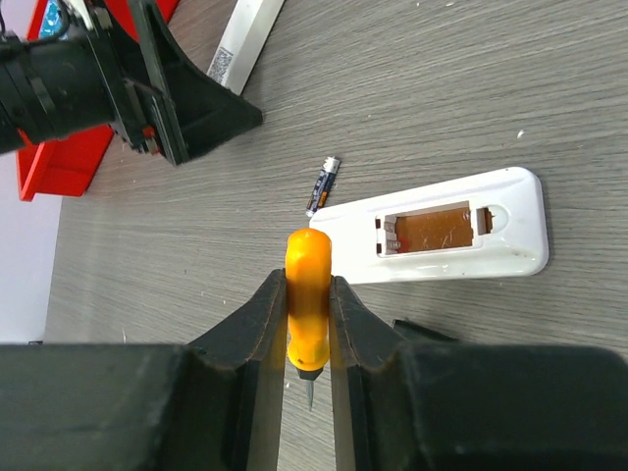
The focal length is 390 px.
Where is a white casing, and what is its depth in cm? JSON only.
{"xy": [515, 249], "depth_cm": 16.3}
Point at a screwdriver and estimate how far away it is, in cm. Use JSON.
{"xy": [308, 254], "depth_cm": 12.1}
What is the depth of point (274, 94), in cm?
30.9
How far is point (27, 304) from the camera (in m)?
0.688
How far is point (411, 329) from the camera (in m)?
0.204
